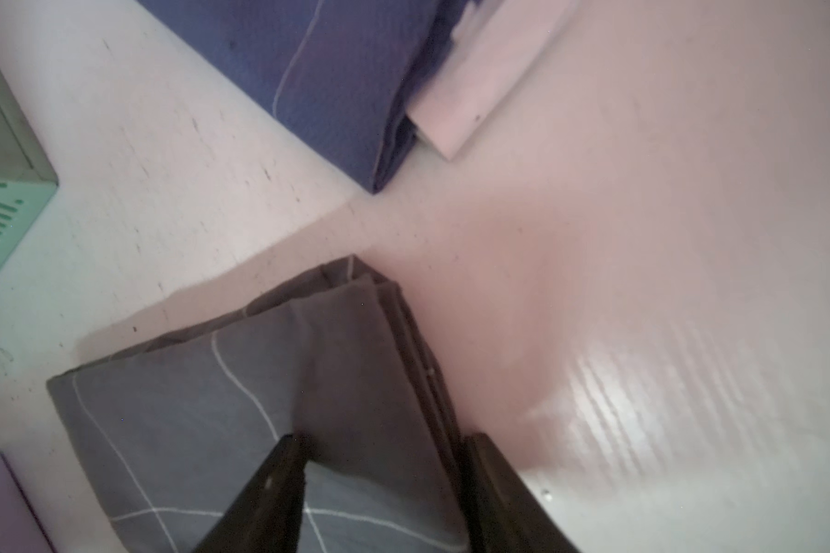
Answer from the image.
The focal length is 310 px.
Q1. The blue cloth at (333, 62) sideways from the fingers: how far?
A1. left by 1.6 cm

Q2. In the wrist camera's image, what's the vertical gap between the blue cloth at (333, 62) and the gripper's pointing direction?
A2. up by 9.8 cm

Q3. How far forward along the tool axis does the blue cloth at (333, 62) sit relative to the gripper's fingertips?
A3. roughly 2.8 cm

